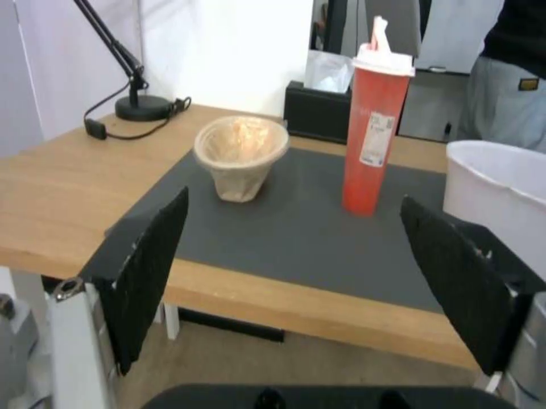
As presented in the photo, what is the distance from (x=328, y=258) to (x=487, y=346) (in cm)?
27.8

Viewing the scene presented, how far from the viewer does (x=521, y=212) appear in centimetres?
32.8

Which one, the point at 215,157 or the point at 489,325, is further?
the point at 215,157

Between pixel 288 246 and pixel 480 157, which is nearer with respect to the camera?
pixel 288 246

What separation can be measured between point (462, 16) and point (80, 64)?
3.046m

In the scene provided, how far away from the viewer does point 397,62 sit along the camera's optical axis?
371mm

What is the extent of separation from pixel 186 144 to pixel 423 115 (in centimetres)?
297.8

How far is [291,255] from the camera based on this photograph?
1.173 ft

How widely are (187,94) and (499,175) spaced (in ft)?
2.786

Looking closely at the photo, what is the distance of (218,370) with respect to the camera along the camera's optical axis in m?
1.145

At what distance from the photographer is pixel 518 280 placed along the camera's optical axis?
77 millimetres

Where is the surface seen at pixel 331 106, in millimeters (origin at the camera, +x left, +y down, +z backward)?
(-153, -188, -710)

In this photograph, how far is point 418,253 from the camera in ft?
0.380

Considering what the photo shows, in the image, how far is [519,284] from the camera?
0.248ft

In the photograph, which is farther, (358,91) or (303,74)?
(303,74)

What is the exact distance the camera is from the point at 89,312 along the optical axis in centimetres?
6.9

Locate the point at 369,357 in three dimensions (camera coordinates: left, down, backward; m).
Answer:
(-0.450, 0.528, -1.257)
